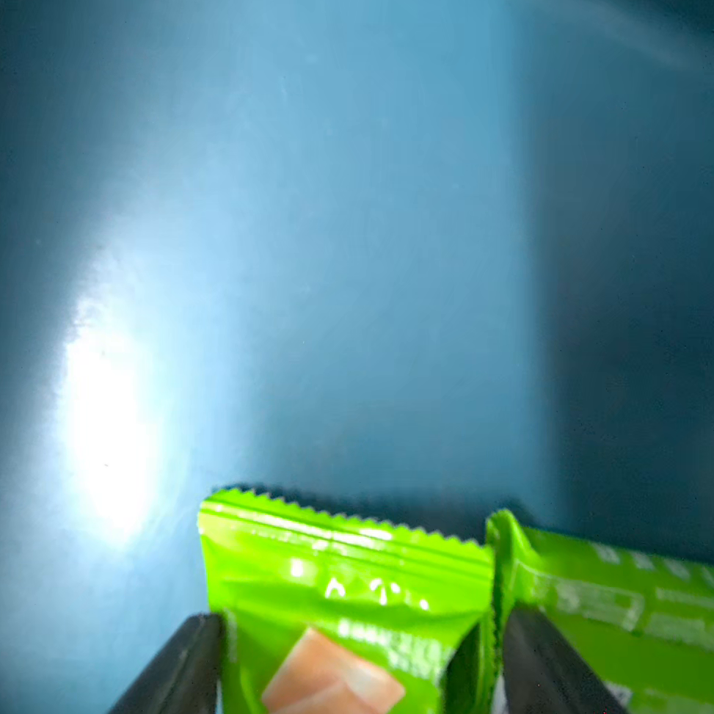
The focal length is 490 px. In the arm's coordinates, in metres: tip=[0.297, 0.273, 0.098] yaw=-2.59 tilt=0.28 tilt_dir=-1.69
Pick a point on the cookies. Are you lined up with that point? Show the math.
Cookies: pixel (333, 662)
Where the gripper would land: (354, 648)
Offset right in the picture ≈ -0.005 m
Offset up in the picture ≈ 0.003 m
Picture right, in the arm's axes = (cos(yaw), sin(yaw)) = (cos(-2.59), sin(-2.59)) = (-0.852, -0.524)
Picture up, in the arm's axes = (-sin(yaw), cos(yaw)) = (0.524, -0.852)
Move = offset right × picture right + offset up × picture up = -0.005 × (-0.852, -0.524) + 0.003 × (0.524, -0.852) = (0.006, 0.000) m
Target = tip + move = (0.297, 0.273) + (0.006, 0.000) = (0.303, 0.273) m
Length of the move = √(0.006² + 0.000²) = 0.006 m
Lined up (within 0.02 m)? 0.006 < 0.02, so yes
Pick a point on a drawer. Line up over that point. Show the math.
Drawer: pixel (290, 235)
Where the gripper would land: (354, 648)
Offset right in the picture ≈ -0.010 m
Offset up in the picture ≈ 0.072 m
Picture right, in the arm's axes = (cos(yaw), sin(yaw)) = (cos(-2.59), sin(-2.59)) = (-0.852, -0.524)
Picture up, in the arm's axes = (-sin(yaw), cos(yaw)) = (0.524, -0.852)
Move = offset right × picture right + offset up × picture up = -0.010 × (-0.852, -0.524) + 0.072 × (0.524, -0.852) = (0.046, -0.056) m
Target = tip + move = (0.297, 0.273) + (0.046, -0.056) = (0.343, 0.217) m
Length of the move = √(0.046² + (-0.056)²) = 0.072 m
Lined up before moving (within 0.02 m)? 0.072 ≥ 0.02, so no
